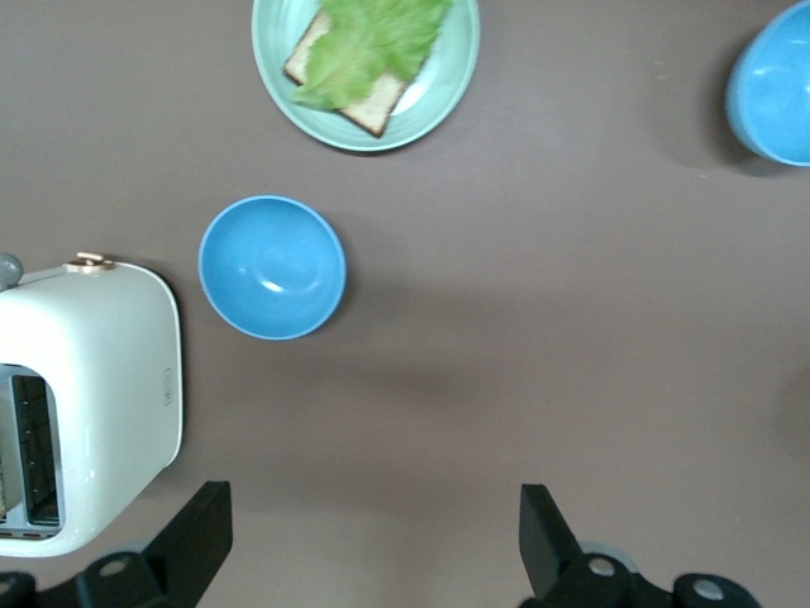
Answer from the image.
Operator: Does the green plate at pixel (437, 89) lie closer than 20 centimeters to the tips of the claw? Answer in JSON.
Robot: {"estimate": false}
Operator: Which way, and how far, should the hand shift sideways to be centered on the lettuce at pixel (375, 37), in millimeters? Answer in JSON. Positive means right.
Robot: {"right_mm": -20}
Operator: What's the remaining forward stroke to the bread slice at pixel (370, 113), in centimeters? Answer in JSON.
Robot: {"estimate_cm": 30.5}
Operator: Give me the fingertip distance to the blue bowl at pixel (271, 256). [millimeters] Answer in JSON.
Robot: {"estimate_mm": 366}
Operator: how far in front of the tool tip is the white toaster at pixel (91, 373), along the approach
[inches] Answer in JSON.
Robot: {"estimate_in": 8.4}
